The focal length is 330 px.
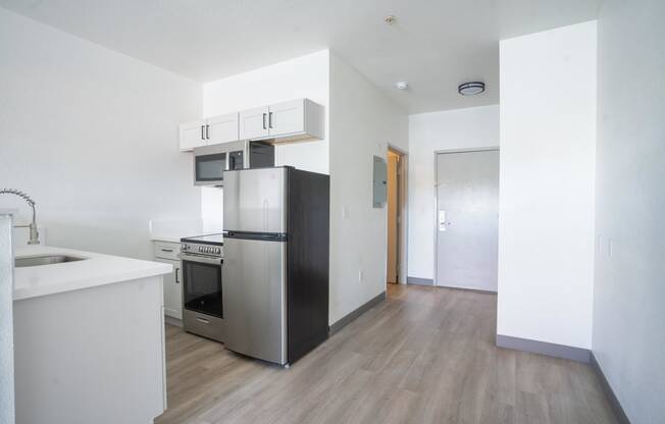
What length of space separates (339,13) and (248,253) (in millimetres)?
1913

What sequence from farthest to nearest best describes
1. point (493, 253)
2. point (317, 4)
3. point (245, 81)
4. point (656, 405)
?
point (493, 253)
point (245, 81)
point (317, 4)
point (656, 405)

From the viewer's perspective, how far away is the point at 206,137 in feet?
11.1

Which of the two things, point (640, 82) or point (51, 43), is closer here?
point (640, 82)

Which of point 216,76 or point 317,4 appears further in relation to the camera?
point 216,76

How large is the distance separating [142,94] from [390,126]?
9.43 ft

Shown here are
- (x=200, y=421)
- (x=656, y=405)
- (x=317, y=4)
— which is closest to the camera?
(x=656, y=405)

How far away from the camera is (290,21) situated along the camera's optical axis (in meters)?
2.53

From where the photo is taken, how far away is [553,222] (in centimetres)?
264

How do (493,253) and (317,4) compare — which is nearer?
(317,4)

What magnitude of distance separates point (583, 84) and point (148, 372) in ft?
11.3

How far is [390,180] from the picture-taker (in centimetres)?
518

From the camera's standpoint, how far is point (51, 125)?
2.69 meters

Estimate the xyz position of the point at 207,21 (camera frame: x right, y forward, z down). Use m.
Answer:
(-0.96, 2.54, -1.47)

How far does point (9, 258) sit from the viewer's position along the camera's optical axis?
0.97 meters

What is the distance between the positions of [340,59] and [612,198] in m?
2.42

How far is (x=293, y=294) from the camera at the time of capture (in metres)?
2.50

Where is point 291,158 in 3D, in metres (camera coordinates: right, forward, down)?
(-0.40, 3.21, -0.52)

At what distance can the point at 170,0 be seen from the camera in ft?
7.45

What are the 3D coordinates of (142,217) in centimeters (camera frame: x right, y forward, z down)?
(-192, 331, 6)

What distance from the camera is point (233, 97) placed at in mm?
3613

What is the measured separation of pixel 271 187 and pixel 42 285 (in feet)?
4.88

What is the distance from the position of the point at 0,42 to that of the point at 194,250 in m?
2.06
